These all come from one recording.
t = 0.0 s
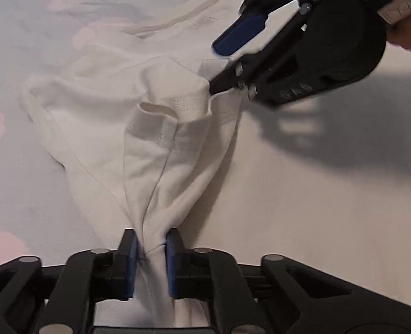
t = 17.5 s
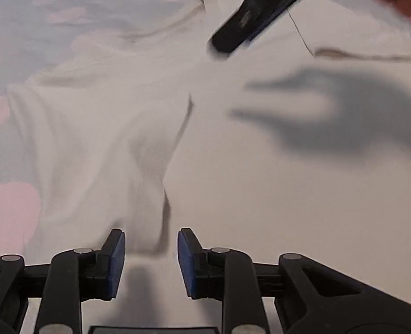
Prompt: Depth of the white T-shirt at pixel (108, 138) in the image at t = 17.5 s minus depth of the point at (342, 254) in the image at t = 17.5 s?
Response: It's 5.4 centimetres deeper.

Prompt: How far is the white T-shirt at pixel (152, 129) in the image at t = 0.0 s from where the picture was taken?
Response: Roughly 17.9 centimetres.

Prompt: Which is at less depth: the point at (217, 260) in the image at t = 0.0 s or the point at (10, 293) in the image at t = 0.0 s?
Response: Looks like the point at (10, 293) in the image at t = 0.0 s.

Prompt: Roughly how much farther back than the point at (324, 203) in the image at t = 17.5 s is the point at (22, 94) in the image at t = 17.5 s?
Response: 7.2 centimetres farther.

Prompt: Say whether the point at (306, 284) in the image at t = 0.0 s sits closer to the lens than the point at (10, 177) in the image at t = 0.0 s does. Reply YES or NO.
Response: YES.

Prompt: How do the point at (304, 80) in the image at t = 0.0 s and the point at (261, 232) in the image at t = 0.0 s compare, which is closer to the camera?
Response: The point at (304, 80) in the image at t = 0.0 s is closest.

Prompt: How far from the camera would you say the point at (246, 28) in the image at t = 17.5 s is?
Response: About 18.9 centimetres.

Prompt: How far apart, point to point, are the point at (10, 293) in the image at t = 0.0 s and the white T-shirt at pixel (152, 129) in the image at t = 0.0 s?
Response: Approximately 12.5 centimetres.

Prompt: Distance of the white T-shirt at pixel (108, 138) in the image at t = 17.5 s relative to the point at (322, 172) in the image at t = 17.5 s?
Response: The distance is about 16.0 centimetres.

